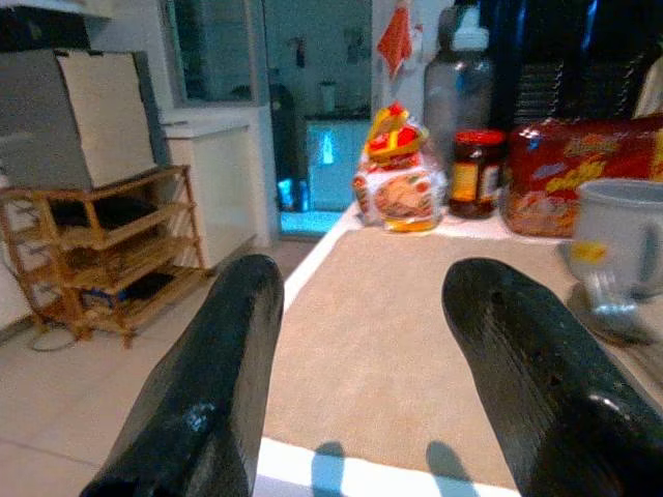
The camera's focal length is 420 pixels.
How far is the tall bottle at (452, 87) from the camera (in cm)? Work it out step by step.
True size ≈ 8.6 cm
Edges: (425, 87), (492, 89)
Size in the image = sqrt((492 - 425)^2 + (89 - 87)^2) = 67 px
Depth = focal length * true size / size in the image = 420 * 8.6 / 67 = 53.9 cm
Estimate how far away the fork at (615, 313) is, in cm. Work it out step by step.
True size ≈ 5.9 cm
Edges: (593, 273), (632, 343)
Size in the image = sqrt((632 - 593)^2 + (343 - 273)^2) = 80 px
Depth = focal length * true size / size in the image = 420 * 5.9 / 80 = 31.0 cm
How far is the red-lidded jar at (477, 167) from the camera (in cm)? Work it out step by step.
True size ≈ 10.9 cm
Edges: (473, 218), (481, 130)
Size in the image = sqrt((481 - 473)^2 + (218 - 130)^2) = 88 px
Depth = focal length * true size / size in the image = 420 * 10.9 / 88 = 52.0 cm
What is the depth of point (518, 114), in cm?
62.1
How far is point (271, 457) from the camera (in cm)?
20.6
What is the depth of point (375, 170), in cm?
48.7
